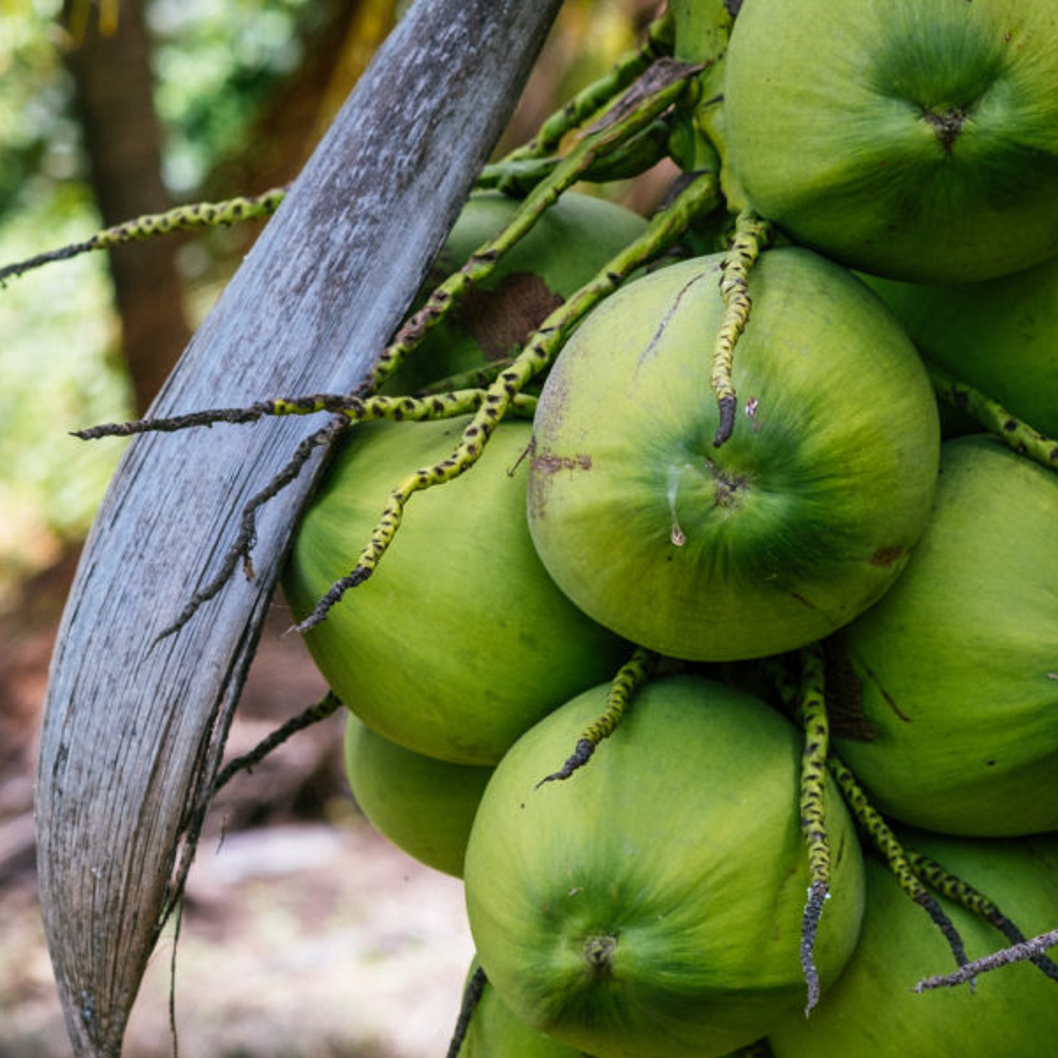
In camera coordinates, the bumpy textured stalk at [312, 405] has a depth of thirty-eight inches.
